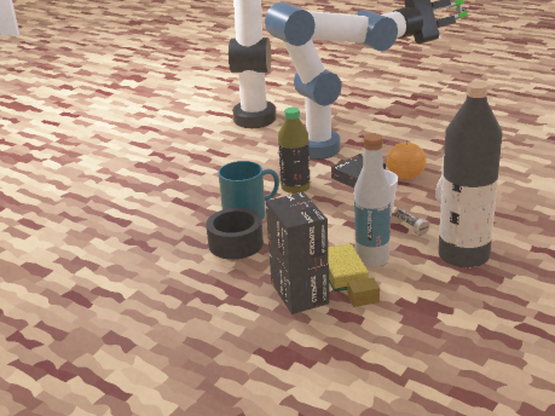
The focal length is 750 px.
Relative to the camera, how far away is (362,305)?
120.4cm

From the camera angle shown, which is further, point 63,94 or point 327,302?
point 63,94

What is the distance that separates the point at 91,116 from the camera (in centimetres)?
195.5

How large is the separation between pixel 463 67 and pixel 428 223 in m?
0.899

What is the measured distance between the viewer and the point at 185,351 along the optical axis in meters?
1.132

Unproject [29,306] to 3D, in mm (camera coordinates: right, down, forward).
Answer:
(-413, 164, 1251)

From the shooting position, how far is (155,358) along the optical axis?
3.679 feet

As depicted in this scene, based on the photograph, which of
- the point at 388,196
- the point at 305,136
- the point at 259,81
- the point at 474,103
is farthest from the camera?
the point at 259,81

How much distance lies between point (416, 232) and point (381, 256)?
112mm

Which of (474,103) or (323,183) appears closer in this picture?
(474,103)

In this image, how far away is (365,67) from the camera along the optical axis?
216.4cm

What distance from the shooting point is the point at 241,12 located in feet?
5.667

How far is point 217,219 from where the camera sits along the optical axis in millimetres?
1380

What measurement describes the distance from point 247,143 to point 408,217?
0.511m

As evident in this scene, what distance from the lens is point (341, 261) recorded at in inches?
49.65

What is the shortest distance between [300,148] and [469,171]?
1.314 feet

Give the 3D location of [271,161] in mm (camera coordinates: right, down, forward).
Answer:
(-13, -103, 1671)

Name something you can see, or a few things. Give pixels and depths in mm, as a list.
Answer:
- bottle [373, 206]: 1237 mm
- sponge [345, 266]: 1248 mm
- block [363, 292]: 1191 mm
